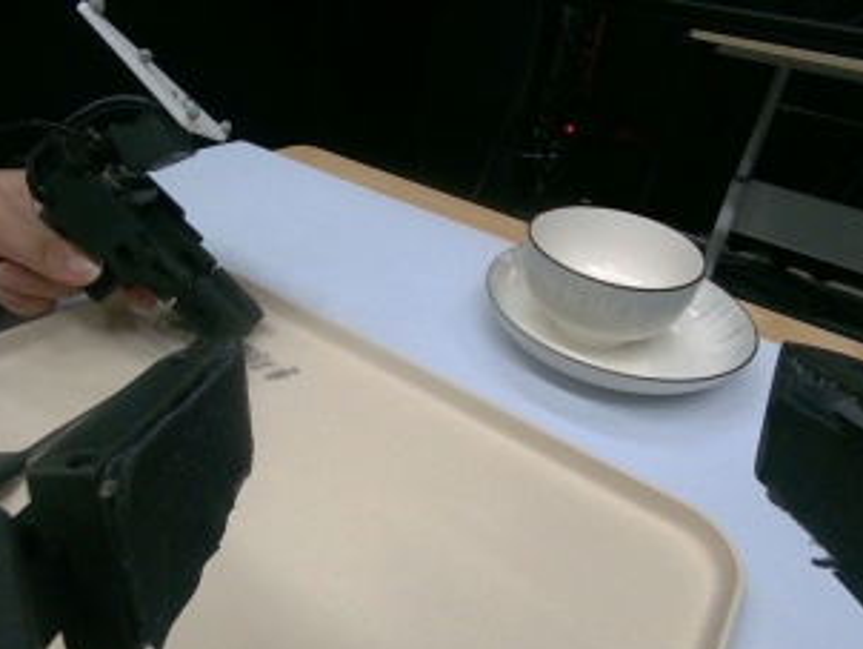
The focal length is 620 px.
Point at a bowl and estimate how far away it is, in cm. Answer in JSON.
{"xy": [627, 295], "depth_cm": 34.9}
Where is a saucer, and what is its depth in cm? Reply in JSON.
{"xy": [692, 355], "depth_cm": 39.9}
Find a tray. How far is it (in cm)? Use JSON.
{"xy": [450, 553], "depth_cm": 26.7}
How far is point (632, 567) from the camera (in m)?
0.272
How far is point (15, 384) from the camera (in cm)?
32.1
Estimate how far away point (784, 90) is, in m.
1.602
